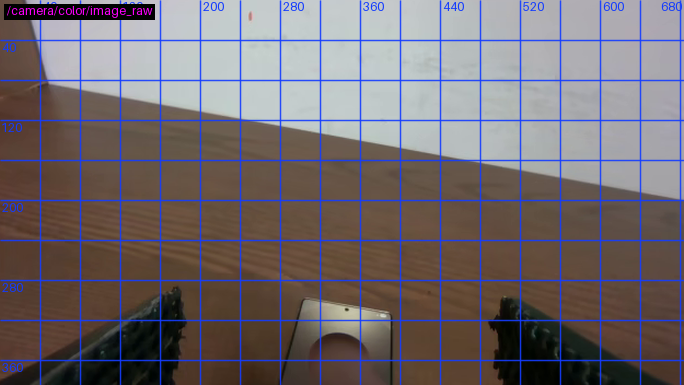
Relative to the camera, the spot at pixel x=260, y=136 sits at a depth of 0.575 m.
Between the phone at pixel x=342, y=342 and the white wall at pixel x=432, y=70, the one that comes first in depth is the phone.
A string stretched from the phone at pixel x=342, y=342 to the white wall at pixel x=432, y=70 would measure 0.438 m.
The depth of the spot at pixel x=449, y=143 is 0.611 m.
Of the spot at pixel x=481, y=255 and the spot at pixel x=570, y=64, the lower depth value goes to the spot at pixel x=481, y=255.
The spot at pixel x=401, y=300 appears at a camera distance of 0.328 m.
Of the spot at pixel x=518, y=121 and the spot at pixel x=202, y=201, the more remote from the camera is the spot at pixel x=518, y=121.
